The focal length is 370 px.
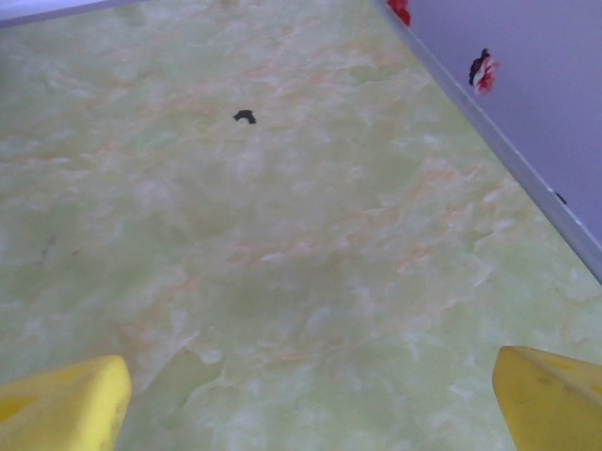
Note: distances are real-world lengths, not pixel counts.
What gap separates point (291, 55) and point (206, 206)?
7.59 inches

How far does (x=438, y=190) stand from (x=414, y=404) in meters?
0.160

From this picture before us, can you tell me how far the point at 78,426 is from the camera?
7.5cm

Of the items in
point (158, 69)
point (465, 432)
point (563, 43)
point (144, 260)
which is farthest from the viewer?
point (158, 69)

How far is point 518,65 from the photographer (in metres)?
0.343

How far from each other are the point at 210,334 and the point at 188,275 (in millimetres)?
45

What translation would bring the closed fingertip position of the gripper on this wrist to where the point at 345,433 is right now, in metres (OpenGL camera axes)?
(0.022, -0.082, -0.115)

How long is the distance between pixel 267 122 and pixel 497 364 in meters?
0.279

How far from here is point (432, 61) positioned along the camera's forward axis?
442 mm

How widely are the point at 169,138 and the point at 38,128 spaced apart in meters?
0.121

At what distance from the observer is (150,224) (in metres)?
0.275

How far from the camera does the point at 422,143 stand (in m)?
0.315

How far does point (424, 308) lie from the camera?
9.62 inches

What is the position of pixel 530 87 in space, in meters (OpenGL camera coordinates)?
(0.212, 0.130, -0.339)

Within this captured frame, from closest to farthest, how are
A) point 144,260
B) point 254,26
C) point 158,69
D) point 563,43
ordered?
point 144,260
point 563,43
point 158,69
point 254,26

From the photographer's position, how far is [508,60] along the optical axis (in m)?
0.353

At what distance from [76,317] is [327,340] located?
166mm

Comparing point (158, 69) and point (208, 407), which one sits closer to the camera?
point (208, 407)

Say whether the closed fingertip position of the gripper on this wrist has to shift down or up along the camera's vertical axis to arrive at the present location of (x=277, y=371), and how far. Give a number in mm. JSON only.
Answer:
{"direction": "down", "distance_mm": 53}

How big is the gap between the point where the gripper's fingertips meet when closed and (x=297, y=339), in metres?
0.146

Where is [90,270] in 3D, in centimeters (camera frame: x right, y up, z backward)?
(-15.0, -3.1, -25.6)

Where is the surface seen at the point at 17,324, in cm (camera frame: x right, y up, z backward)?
(-18.7, -6.5, -23.7)

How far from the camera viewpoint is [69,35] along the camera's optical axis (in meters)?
0.389

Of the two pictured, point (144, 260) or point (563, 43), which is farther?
point (563, 43)

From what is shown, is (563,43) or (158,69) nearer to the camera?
(563,43)

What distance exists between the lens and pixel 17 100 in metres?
0.340

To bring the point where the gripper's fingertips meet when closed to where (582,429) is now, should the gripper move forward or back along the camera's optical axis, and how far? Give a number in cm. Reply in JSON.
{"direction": "back", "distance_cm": 2.8}
